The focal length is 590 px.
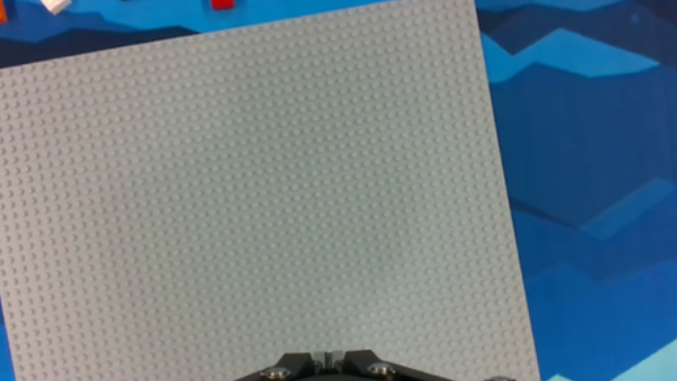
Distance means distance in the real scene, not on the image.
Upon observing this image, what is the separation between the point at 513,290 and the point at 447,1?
221 millimetres

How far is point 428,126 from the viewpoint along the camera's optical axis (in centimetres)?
44.6

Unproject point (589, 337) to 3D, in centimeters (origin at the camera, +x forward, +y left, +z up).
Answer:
(44.6, -18.9, -11.1)

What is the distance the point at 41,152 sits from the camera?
17.29 inches

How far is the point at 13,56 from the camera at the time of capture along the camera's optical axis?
0.440 meters

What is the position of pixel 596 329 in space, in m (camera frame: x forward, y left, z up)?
(0.446, -0.194, -0.105)

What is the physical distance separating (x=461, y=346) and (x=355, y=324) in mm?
81

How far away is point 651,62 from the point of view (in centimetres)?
45.1

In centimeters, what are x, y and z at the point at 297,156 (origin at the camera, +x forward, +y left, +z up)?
(44.2, 3.0, 2.5)

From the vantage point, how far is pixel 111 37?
44.2cm

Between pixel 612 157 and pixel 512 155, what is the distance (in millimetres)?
75

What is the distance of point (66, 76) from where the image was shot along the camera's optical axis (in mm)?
440

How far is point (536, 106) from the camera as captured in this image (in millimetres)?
449

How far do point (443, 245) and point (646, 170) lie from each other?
16.3 centimetres

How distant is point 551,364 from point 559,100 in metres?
0.199

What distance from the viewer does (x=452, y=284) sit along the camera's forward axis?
443 mm

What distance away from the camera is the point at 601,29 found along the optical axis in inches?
17.76

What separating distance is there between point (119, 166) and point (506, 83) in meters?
0.295
